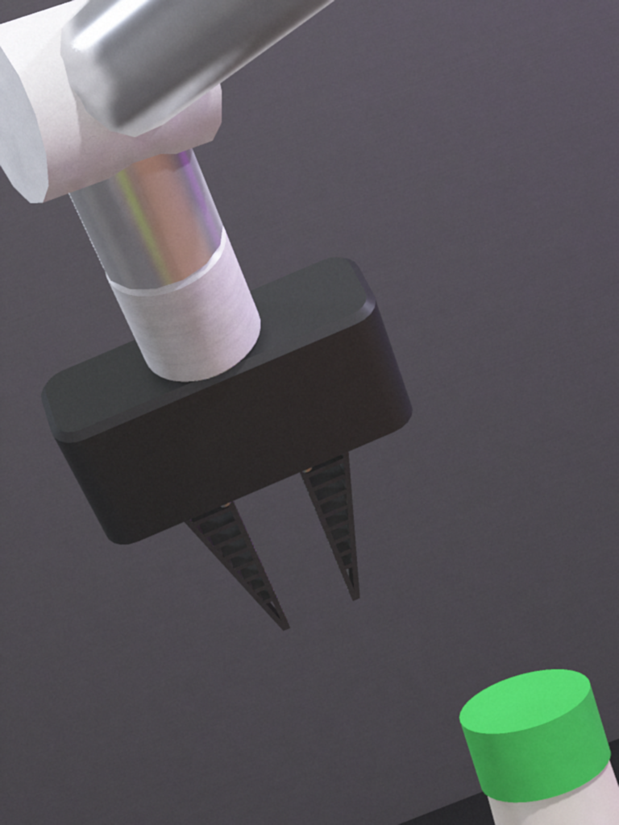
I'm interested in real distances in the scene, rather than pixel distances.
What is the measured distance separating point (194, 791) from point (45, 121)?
2187 mm

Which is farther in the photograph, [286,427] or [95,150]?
[286,427]

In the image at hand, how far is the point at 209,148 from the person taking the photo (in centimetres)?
255.5

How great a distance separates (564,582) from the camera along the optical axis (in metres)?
2.761

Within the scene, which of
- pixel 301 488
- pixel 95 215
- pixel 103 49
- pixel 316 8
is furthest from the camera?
pixel 301 488

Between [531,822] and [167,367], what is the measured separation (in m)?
0.313

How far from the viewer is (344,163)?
2.593 meters

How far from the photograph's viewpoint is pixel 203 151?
2554 millimetres

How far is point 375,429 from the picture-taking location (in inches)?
29.60

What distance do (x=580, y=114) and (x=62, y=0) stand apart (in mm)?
704

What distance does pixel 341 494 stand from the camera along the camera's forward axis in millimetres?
791

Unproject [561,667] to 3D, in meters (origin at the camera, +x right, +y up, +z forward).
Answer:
(0.355, -0.360, 2.783)

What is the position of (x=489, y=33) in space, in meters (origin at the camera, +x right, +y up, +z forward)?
(0.238, 0.500, 2.601)

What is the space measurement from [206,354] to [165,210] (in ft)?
0.211

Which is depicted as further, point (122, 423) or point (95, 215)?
point (122, 423)

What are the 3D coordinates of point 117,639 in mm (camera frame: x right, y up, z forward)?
(-258, -305, 2648)

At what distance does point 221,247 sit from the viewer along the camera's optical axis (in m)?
0.687

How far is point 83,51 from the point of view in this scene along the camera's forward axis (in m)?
0.601

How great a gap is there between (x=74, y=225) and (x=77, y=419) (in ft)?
6.072

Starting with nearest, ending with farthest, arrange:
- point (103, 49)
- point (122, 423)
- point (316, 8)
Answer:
point (316, 8)
point (103, 49)
point (122, 423)

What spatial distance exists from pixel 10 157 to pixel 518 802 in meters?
0.309

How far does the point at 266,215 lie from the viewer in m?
2.585
